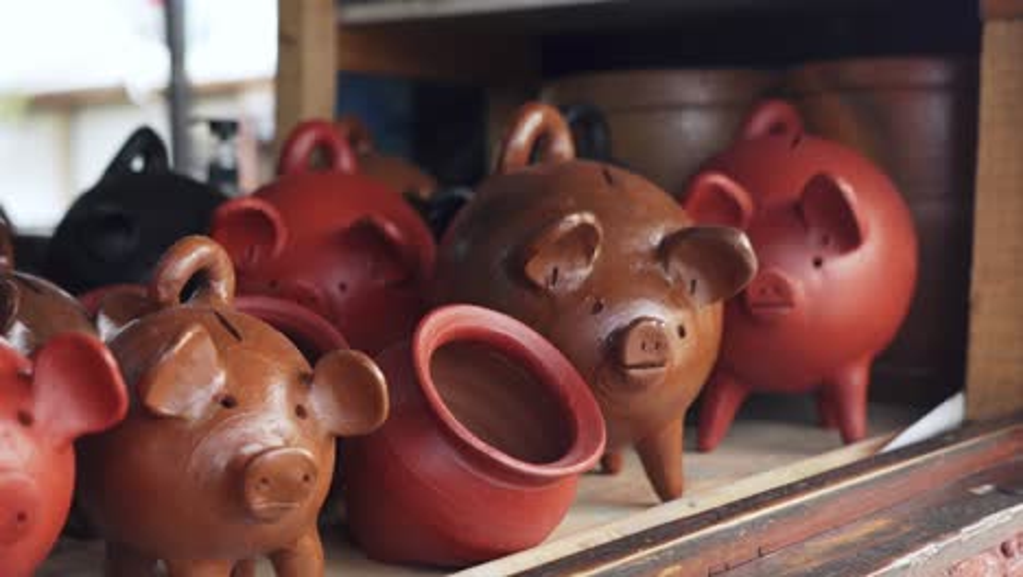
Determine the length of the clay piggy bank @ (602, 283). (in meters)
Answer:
Roughly 0.197 m.
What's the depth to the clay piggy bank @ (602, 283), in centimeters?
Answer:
Roughly 97.1 cm.
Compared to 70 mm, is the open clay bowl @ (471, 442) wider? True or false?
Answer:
True.
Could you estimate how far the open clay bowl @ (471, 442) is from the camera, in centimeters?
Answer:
Roughly 88.4 cm.
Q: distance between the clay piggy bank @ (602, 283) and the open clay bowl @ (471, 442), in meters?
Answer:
Roughly 0.129 m.
